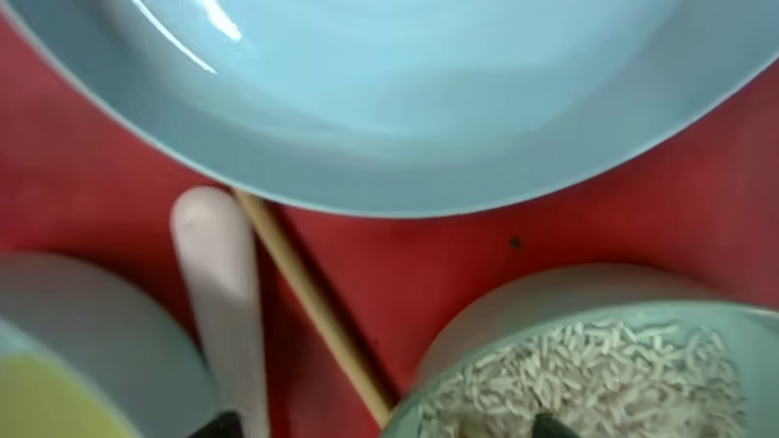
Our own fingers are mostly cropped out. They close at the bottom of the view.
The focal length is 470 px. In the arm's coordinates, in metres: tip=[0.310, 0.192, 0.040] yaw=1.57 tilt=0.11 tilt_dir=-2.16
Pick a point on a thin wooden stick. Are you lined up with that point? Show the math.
Thin wooden stick: pixel (313, 303)
Where the gripper would land: (401, 320)
Offset right in the image ≈ -0.025 m
Offset up in the image ≈ 0.006 m
Image right, in the arm's axes = (cos(yaw), sin(yaw)) = (cos(1.57), sin(1.57)) = (0.001, 1.000)
Image up, in the arm's axes = (-sin(yaw), cos(yaw)) = (-1.000, 0.001)
Move = offset right × image right + offset up × image up = -0.025 × (0.001, 1.000) + 0.006 × (-1.000, 0.001) = (-0.006, -0.025) m
Goal = tip + move = (0.310, 0.192) + (-0.006, -0.025) = (0.304, 0.167) m
Distance to move = √((-0.006)² + (-0.025)²) = 0.026 m
Lined up (within 0.02 m)? 0.026 ≥ 0.02, so no
